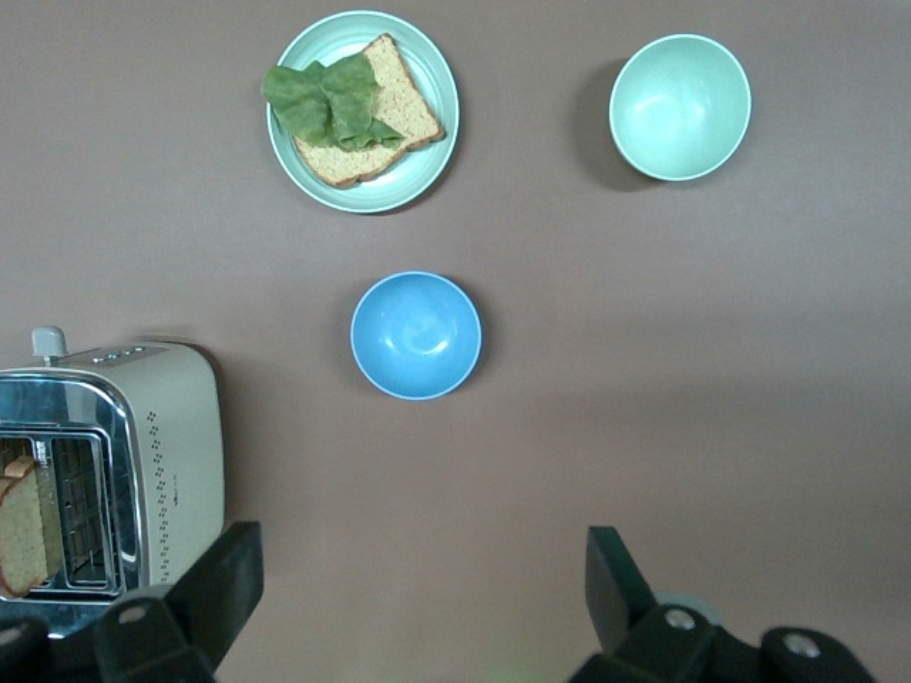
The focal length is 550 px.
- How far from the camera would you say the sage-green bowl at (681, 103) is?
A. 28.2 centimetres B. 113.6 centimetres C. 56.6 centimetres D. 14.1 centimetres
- C
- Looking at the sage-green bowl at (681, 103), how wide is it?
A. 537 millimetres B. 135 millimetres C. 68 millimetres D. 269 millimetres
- B
